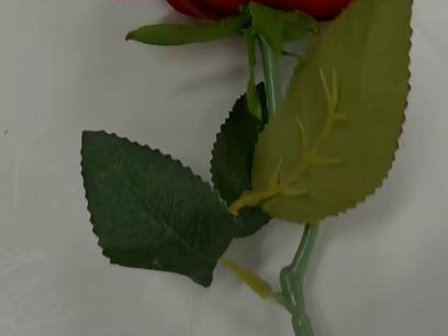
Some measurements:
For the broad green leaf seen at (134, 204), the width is 4.0 cm.
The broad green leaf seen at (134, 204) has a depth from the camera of 10.8 cm.
